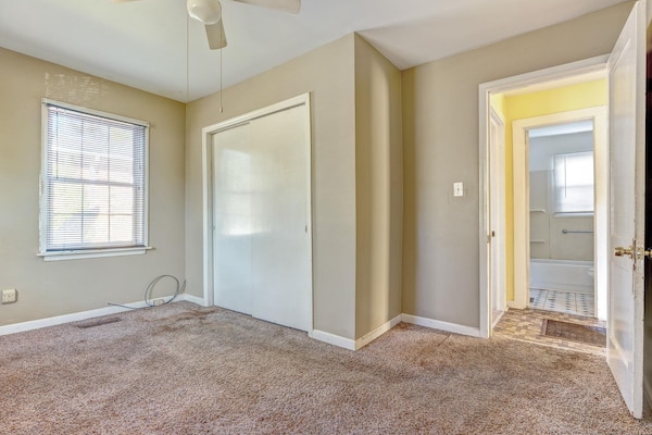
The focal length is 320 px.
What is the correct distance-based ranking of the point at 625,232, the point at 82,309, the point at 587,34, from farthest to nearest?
the point at 82,309, the point at 587,34, the point at 625,232

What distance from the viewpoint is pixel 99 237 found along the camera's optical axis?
138 inches

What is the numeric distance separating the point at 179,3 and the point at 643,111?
2850mm

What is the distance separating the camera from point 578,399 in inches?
72.5

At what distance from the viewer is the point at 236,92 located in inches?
143

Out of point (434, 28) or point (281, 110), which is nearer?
point (434, 28)

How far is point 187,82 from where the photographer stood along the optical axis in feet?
11.8

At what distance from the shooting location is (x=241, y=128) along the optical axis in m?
3.67

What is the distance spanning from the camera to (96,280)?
3.45 metres

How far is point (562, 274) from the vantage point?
4.96 meters

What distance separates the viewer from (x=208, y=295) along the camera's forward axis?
395 cm

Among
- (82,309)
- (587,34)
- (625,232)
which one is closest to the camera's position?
(625,232)

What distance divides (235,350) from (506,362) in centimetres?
202

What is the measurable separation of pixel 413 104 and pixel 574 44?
1253 millimetres

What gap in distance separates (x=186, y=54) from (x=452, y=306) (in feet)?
11.0

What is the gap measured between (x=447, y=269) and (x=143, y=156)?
3.63 meters

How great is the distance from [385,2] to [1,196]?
142 inches

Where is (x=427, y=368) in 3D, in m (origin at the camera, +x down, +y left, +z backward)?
(1.03, -0.70, -2.23)

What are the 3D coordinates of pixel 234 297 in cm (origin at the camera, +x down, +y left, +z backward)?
(92, 106, -373)

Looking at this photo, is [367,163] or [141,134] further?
[141,134]

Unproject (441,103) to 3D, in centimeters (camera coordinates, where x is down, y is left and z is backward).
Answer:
(-105, -107, -303)

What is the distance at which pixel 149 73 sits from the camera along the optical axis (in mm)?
3373

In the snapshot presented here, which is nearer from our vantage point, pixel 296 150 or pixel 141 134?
pixel 296 150
